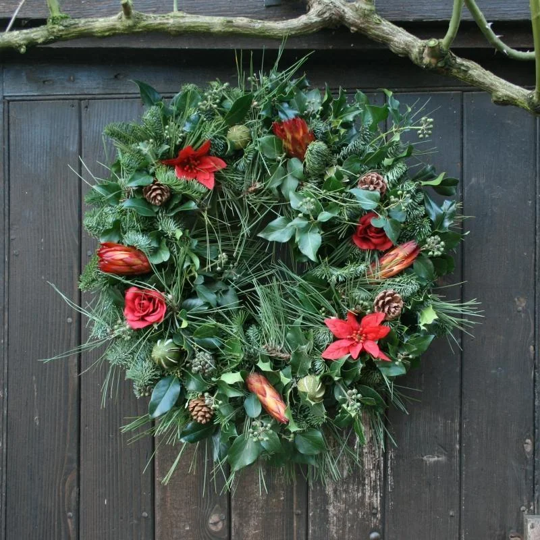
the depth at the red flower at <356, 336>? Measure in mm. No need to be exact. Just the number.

1086

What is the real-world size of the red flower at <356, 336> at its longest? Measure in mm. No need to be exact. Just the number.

95

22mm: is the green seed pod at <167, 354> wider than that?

yes

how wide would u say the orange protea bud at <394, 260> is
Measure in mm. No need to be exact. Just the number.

33

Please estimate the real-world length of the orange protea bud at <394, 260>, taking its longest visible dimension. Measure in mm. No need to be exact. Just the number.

81

